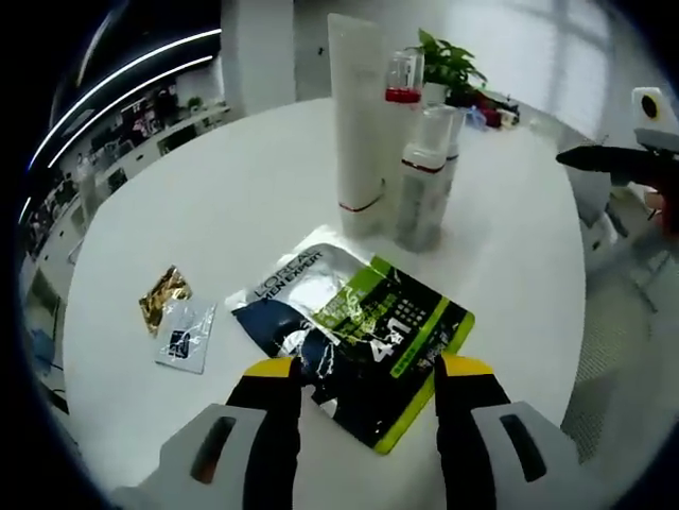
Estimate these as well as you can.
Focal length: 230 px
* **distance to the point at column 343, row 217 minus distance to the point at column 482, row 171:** -135 millimeters
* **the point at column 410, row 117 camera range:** 158 millimeters
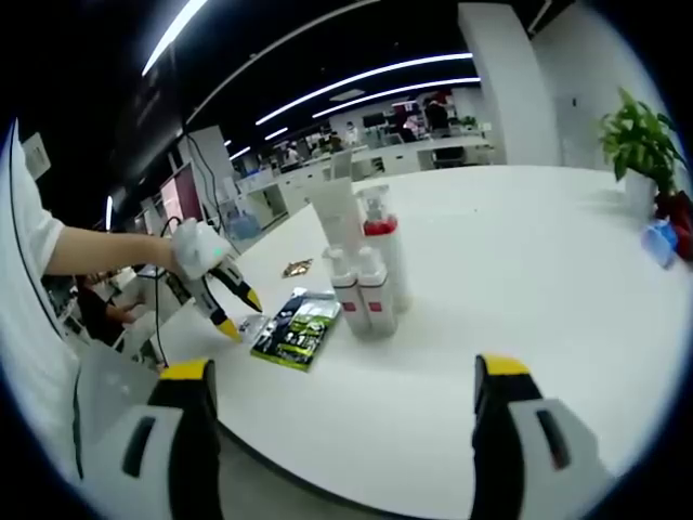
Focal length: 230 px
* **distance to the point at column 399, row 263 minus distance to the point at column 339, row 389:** 47 millimeters
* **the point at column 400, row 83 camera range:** 4136 millimeters
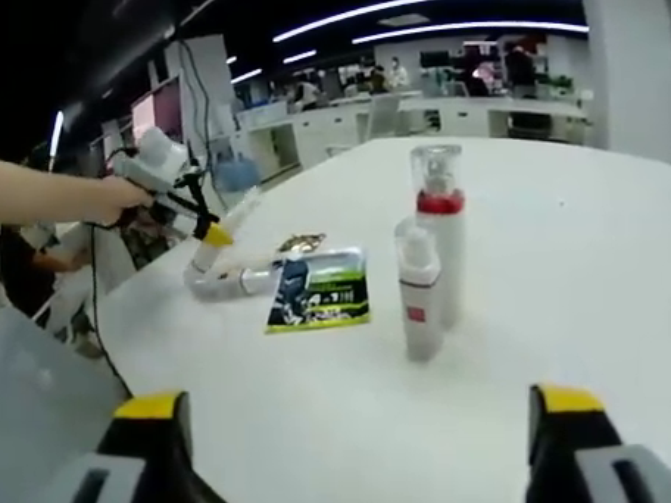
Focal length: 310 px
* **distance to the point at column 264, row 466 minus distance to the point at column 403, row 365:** -63 millimeters
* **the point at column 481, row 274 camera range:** 333 millimeters
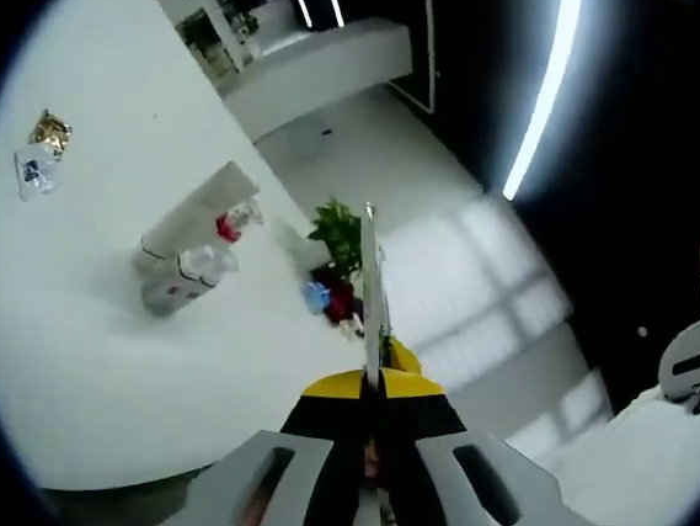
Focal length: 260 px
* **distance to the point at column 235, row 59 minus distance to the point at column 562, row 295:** -312 millimeters
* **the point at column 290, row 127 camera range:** 3235 millimeters
